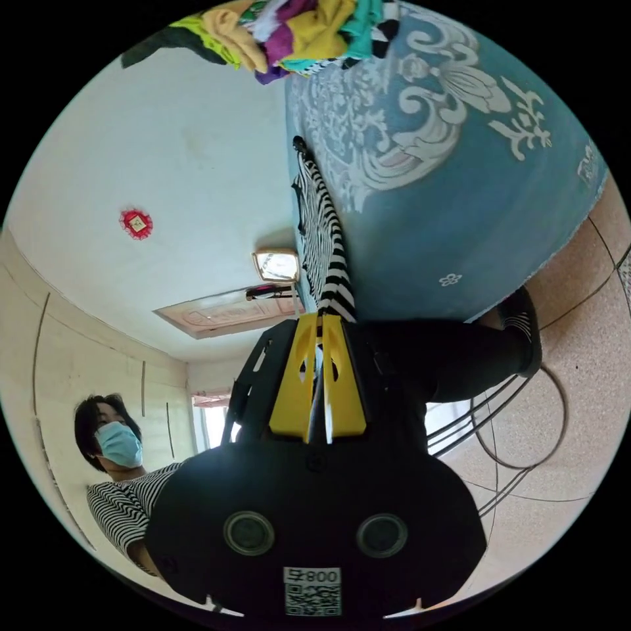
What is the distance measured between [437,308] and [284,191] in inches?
46.43

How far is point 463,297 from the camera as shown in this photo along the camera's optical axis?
8.01 inches

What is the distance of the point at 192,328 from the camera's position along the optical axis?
2.524 metres

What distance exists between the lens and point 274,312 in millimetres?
2645

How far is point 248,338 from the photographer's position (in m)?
3.091

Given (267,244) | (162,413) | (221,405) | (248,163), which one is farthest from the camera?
(221,405)

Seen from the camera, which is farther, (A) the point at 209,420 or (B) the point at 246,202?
(A) the point at 209,420

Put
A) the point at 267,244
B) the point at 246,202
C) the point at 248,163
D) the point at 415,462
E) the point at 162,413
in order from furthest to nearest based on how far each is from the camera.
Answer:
the point at 162,413 → the point at 267,244 → the point at 246,202 → the point at 248,163 → the point at 415,462

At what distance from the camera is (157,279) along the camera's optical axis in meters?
1.354

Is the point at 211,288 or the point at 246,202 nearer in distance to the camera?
the point at 246,202

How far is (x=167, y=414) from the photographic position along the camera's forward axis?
258.2 cm

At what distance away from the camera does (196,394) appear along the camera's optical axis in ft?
10.971

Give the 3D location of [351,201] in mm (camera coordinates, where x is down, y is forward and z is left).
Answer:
(-142, 193, -41)

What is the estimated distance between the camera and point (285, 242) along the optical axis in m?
1.426

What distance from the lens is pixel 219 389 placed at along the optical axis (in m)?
3.425

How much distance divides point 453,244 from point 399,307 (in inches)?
4.93

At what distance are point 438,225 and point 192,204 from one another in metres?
1.368

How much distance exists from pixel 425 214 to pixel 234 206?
1.288 meters

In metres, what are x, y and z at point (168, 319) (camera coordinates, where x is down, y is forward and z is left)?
(0.003, 2.046, 2.052)

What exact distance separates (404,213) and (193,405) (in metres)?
4.692

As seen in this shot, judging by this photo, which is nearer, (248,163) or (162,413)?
(248,163)

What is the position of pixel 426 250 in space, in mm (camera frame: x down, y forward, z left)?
(-61, 139, -96)

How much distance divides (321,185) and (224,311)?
2.343 metres
